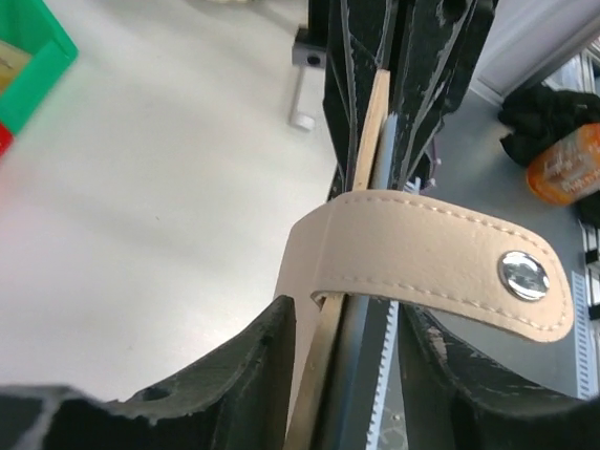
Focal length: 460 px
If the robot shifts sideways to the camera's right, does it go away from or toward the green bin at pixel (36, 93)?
away from
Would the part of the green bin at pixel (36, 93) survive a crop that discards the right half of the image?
yes
